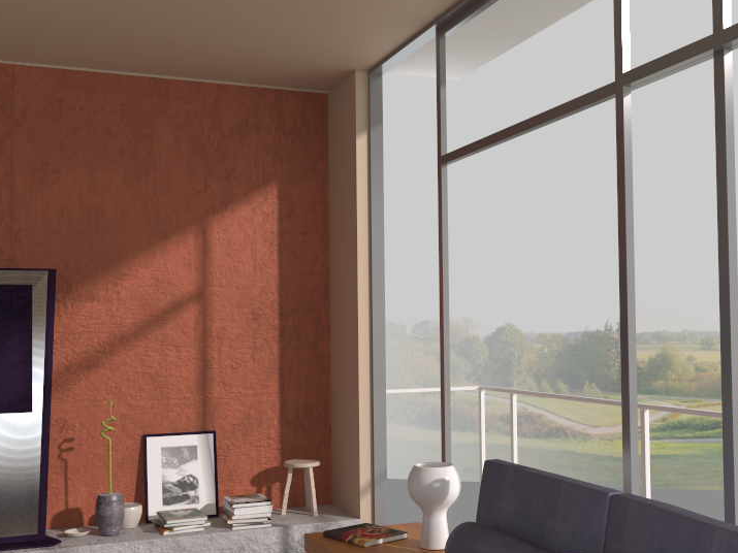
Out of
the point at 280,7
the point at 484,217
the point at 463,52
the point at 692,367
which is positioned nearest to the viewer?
the point at 280,7

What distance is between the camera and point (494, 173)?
22.9 m

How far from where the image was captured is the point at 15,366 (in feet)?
17.4

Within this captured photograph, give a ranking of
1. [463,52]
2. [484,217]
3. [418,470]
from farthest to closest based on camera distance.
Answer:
[484,217]
[463,52]
[418,470]

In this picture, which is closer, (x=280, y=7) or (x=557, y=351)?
(x=280, y=7)

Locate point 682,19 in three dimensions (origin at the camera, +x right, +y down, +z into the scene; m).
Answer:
(7.46, -6.12, 21.57)

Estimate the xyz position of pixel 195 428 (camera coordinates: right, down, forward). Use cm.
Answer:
(-114, 100, 605)

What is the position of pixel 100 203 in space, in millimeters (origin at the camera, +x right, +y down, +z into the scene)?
(-1704, -461, 5931)

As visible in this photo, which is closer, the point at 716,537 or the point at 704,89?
the point at 716,537

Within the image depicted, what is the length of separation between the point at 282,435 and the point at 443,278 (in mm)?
1928

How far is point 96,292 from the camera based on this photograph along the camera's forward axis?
5890 millimetres

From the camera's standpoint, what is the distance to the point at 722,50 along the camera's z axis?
2.97m

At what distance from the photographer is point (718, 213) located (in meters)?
2.97

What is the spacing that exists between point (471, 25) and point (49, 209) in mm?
2834

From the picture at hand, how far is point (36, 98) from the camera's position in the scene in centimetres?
584

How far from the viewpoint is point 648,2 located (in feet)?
71.7

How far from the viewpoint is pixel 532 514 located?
315cm

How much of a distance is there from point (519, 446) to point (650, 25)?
10.7 meters

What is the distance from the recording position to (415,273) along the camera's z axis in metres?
23.4

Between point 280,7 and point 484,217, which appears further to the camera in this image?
point 484,217

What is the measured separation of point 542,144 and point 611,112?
1813 mm

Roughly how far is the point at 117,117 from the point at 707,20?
18812 millimetres

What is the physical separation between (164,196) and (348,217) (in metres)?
1.20
